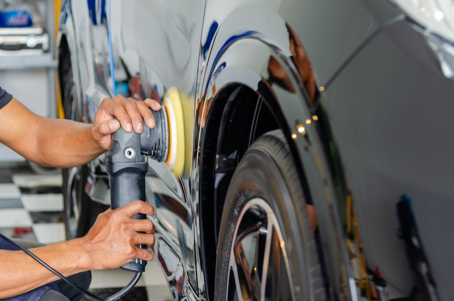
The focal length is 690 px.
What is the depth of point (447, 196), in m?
0.804
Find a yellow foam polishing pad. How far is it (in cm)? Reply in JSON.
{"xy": [175, 130], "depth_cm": 128.8}
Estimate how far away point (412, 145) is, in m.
0.826
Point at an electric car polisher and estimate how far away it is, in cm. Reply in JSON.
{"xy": [138, 156], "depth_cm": 126.5}
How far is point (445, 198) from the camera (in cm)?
80.6
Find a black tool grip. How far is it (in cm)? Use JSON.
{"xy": [127, 179], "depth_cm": 128.0}
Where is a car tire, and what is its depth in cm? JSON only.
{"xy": [76, 180], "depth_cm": 219.1}
